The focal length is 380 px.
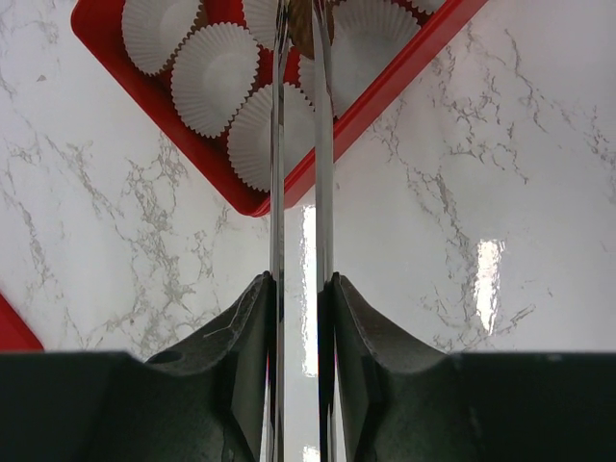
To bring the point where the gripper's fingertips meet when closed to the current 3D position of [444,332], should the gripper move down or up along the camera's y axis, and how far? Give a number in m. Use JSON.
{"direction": "down", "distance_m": 0.053}

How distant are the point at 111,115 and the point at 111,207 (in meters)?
0.085

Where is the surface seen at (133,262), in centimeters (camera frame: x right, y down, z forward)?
(-16.5, 2.9, 35.7)

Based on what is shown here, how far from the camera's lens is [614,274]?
238 mm

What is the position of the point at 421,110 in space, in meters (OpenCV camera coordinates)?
(0.080, -0.084, 0.260)

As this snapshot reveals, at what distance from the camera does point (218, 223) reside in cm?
32.2

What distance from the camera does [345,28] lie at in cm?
24.8

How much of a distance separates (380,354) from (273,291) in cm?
7.1

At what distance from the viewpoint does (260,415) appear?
107 millimetres

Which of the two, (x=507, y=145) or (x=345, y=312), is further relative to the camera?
(x=507, y=145)

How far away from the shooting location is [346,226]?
0.288m

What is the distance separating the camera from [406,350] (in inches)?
3.01

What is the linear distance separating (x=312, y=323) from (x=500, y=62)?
0.231m

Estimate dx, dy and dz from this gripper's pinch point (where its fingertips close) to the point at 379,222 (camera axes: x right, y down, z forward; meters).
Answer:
(0.056, -0.028, 0.131)

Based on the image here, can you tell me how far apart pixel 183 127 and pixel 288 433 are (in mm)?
272

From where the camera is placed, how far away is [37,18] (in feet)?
1.155

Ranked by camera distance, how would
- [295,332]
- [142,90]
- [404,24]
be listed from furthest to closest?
[295,332] → [142,90] → [404,24]

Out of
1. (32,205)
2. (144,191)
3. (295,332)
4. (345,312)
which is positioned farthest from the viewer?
(32,205)

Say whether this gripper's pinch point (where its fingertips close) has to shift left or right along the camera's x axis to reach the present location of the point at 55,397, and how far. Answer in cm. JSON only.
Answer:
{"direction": "left", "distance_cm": 2.0}

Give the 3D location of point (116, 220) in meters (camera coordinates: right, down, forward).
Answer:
(-0.180, -0.011, 0.357)

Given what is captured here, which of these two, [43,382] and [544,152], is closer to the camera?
[43,382]

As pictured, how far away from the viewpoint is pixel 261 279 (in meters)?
0.137

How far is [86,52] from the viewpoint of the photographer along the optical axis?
0.340 metres

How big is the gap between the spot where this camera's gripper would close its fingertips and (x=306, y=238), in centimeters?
15.1

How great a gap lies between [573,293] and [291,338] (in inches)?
8.18

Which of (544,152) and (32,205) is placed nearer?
(544,152)

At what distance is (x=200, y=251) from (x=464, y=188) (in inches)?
8.67
